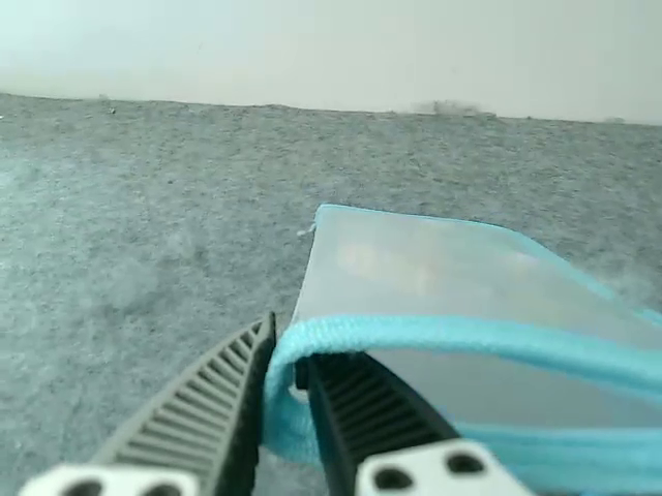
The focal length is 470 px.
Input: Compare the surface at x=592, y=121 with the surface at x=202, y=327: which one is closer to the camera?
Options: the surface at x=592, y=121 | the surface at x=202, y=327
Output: the surface at x=202, y=327
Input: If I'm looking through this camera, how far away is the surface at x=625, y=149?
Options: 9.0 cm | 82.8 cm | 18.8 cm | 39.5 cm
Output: 39.5 cm
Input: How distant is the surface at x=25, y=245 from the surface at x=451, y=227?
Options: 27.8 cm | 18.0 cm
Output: 27.8 cm
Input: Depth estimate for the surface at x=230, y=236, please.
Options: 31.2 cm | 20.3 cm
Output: 31.2 cm
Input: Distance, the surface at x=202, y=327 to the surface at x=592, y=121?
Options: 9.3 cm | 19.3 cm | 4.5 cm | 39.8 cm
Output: 39.8 cm
